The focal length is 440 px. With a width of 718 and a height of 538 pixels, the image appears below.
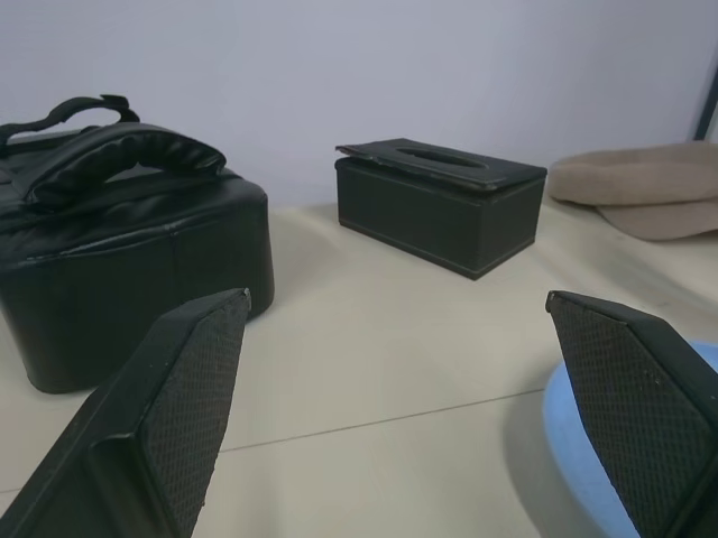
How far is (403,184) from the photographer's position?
0.444 meters

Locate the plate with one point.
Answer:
(579, 438)

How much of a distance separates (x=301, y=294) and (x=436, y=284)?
12.7 cm

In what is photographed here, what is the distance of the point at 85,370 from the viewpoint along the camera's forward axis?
29.0 centimetres

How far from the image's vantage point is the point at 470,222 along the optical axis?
1.321 feet

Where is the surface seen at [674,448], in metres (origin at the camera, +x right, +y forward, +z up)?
(0.044, 0.061, -0.025)

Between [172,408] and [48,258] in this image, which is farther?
[48,258]

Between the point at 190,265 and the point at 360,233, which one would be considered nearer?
the point at 190,265

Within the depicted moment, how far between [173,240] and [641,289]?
0.395 meters

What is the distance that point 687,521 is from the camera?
0.198 feet

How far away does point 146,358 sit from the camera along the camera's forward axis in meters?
0.066

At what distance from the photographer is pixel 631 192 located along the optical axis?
0.502 meters

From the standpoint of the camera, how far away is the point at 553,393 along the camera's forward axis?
252mm

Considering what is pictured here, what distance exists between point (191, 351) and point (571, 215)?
57.8 centimetres

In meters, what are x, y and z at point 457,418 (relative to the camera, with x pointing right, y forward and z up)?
(0.058, 0.264, -0.089)

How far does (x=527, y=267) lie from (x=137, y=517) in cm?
43.7

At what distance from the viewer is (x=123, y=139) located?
29.9cm

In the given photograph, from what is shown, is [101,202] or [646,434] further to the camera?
[101,202]
